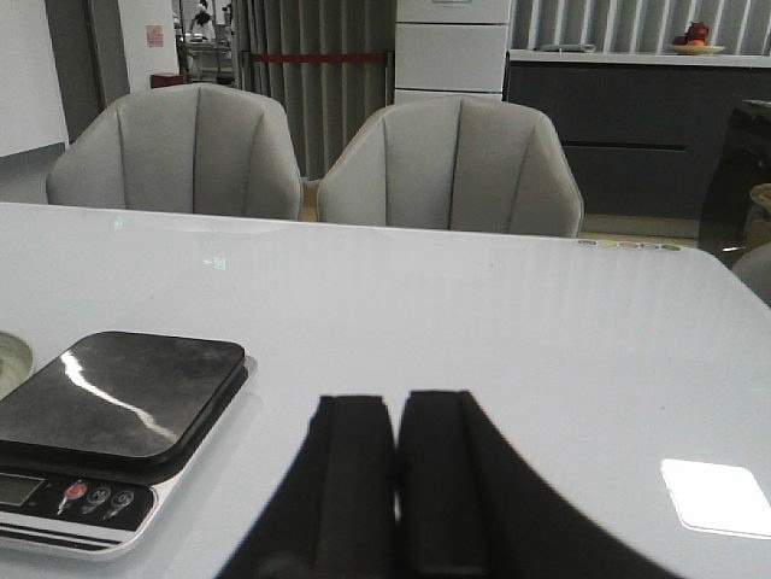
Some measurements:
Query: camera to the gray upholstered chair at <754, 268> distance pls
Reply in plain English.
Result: The depth of the gray upholstered chair at <754, 268> is 752 mm.
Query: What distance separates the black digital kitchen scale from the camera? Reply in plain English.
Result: From where the picture was taken, the black digital kitchen scale is about 363 mm away.
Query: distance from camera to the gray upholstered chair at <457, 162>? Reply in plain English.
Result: The distance from the camera to the gray upholstered chair at <457, 162> is 1186 mm.
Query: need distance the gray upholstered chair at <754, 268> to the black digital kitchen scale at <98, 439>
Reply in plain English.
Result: A string stretched from the gray upholstered chair at <754, 268> to the black digital kitchen scale at <98, 439> would measure 757 mm.
